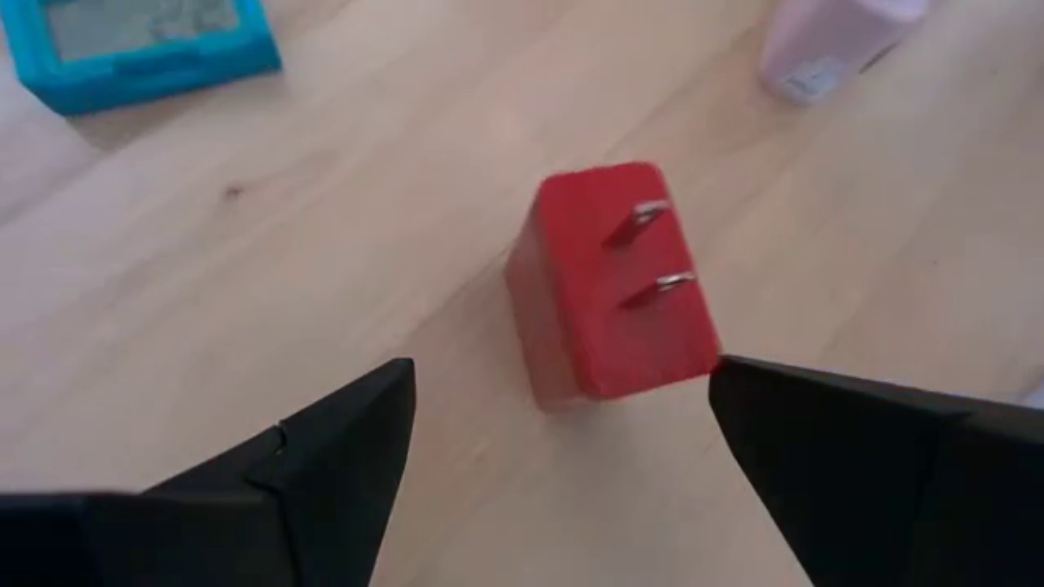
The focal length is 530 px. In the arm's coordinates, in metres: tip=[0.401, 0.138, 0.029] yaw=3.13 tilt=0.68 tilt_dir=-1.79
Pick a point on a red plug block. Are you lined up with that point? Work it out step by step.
Red plug block: at (617, 284)
Spot straight below the gripper: (572, 383)
Offset right in the picture ≈ 0.006 m
Offset up in the picture ≈ 0.017 m
Picture right, in the arm's axes = (cos(yaw), sin(yaw)) = (cos(3.13), sin(3.13)) = (-1.000, 0.012)
Picture up, in the arm's axes = (-sin(yaw), cos(yaw)) = (-0.012, -1.000)
Move = offset right · picture right + offset up · picture up = 0.006 · (-1.000, 0.012) + 0.017 · (-0.012, -1.000) = (-0.006, -0.017) m
Target = tip + move = (0.401, 0.138) + (-0.006, -0.017) = (0.395, 0.121) m
Length of the move = √((-0.006)² + (-0.017)²) = 0.018 m
Lined up (within 0.02 m)? 0.018 < 0.02, so yes
